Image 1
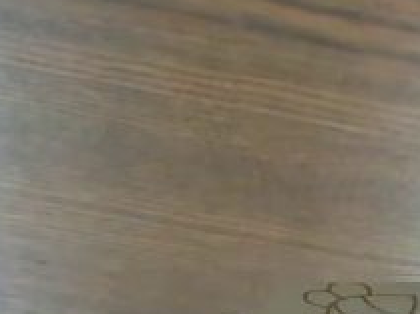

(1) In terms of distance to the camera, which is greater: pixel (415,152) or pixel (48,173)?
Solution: Of the pair pixel (415,152) and pixel (48,173), the one farther out is pixel (48,173).
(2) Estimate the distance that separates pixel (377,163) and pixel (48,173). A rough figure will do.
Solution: The straight-line distance between pixel (377,163) and pixel (48,173) is 101 millimeters.
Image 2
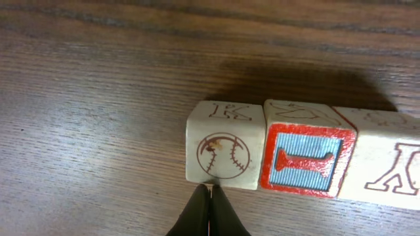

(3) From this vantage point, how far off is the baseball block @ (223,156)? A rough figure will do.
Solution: The baseball block @ (223,156) has a depth from the camera of 84 millimeters.
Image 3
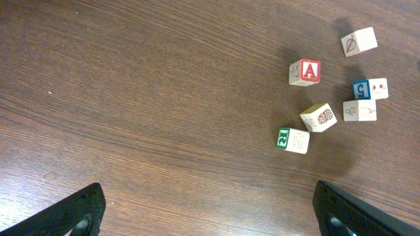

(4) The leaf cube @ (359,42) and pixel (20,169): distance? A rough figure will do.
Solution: A straight line from the leaf cube @ (359,42) to pixel (20,169) would be 487 millimeters long.
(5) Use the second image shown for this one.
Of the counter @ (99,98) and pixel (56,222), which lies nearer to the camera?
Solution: In the depth comparison of the counter @ (99,98) and pixel (56,222), the closer one is the counter @ (99,98).
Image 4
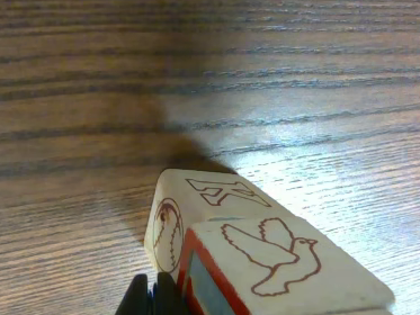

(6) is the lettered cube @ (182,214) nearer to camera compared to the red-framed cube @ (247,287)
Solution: no
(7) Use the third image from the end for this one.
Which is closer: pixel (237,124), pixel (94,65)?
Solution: Looking at pixel (237,124) and pixel (94,65), what sits nearer the lens is pixel (237,124).
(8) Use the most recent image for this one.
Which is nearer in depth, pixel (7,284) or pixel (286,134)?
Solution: In the comparison between pixel (7,284) and pixel (286,134), the closer to the camera is pixel (7,284).
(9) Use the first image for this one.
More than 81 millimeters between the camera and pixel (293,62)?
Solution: yes
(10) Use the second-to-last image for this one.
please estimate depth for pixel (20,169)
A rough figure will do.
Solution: The distance between the lens and pixel (20,169) is 255 millimeters.
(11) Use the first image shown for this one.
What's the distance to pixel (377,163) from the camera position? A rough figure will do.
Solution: The scene depth at pixel (377,163) is 189 millimeters.
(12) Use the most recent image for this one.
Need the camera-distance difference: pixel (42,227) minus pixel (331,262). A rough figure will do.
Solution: The extra depth of pixel (42,227) over pixel (331,262) is 23 millimeters.
